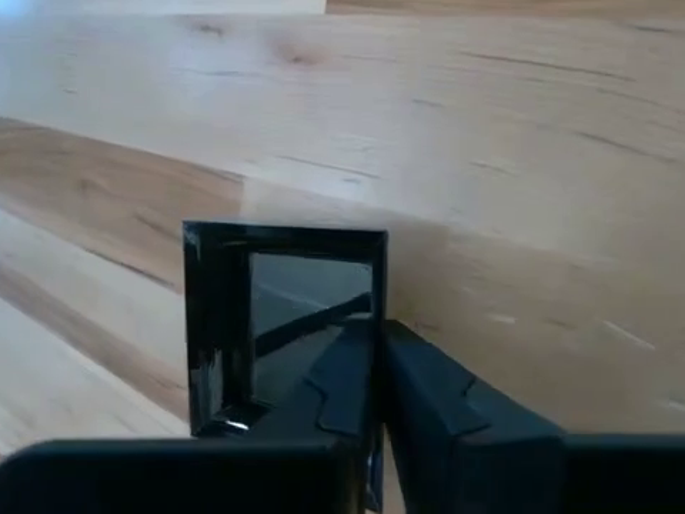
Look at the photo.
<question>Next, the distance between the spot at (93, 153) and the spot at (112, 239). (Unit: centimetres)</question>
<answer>3.4</answer>
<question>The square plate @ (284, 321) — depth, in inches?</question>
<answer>5.0</answer>
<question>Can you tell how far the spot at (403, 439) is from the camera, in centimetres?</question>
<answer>8.4</answer>
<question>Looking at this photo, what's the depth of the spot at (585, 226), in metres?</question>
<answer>0.090</answer>
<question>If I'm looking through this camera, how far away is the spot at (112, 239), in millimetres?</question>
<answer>175</answer>
